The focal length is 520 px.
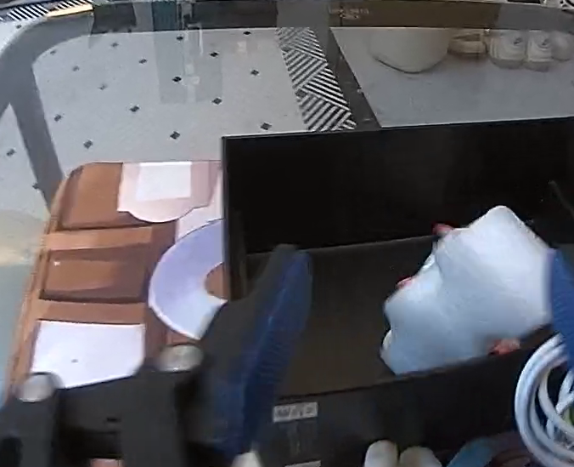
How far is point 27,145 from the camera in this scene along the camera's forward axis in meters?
0.337

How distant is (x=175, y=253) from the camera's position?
0.883 feet

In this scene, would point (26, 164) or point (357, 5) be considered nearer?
point (26, 164)

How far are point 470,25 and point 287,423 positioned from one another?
1.580 ft

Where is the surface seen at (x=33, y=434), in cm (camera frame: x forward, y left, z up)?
(6.9, 4.0, -3.2)

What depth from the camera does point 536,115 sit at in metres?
0.369

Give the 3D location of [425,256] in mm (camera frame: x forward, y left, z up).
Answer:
(258, -69, -12)

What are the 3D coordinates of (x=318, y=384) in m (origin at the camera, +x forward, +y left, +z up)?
(0.213, -0.011, -0.063)

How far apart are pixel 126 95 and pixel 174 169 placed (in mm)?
110

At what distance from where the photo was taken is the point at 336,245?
0.262 meters

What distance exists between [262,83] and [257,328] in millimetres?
337

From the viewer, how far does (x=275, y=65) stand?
42.3 centimetres

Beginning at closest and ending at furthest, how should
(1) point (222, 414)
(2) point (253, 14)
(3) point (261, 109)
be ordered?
(1) point (222, 414) → (3) point (261, 109) → (2) point (253, 14)

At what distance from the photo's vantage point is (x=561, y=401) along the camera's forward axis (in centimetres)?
13.3

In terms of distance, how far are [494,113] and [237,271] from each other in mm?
278

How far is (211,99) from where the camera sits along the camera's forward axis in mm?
381

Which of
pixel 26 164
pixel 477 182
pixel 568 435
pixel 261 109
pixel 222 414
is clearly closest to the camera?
pixel 222 414

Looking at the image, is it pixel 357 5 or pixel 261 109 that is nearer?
pixel 261 109

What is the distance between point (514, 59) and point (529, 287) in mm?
374

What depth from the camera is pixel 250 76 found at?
40.9cm

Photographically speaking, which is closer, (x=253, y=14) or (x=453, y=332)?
(x=453, y=332)

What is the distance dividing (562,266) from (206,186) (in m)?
0.235

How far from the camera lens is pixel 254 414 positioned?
3.31 inches
